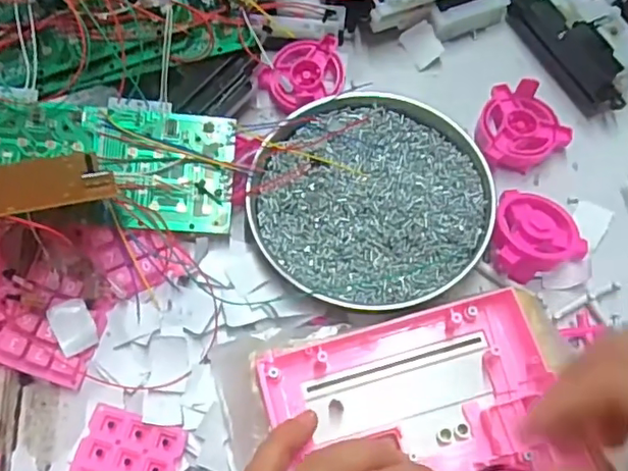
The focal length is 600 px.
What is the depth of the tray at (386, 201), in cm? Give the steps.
Edge pixels: (245, 201), (497, 201)
Physical size ≈ 14.6 cm
Size in the image = 497 − 245 = 252 px
Distance from the camera = focal length × physical size / size in the image = 600 × 14.6 / 252 = 34.8 cm
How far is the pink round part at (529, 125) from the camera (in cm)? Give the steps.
Edge pixels: (492, 87), (541, 163)
Physical size ≈ 5.5 cm
Size in the image = √((541 − 492)² + (163 − 87)²) = 90 px
Distance from the camera = focal length × physical size / size in the image = 600 × 5.5 / 90 = 36.7 cm
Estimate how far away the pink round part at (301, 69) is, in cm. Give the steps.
Edge pixels: (258, 86), (338, 53)
Physical size ≈ 5.6 cm
Size in the image = √((338 − 258)² + (86 − 53)²) = 87 px
Distance from the camera = focal length × physical size / size in the image = 600 × 5.6 / 87 = 38.6 cm
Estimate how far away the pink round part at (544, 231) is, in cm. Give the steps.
Edge pixels: (490, 244), (588, 244)
Physical size ≈ 5.5 cm
Size in the image = 588 − 490 = 98 px
Distance from the camera = focal length × physical size / size in the image = 600 × 5.5 / 98 = 33.7 cm
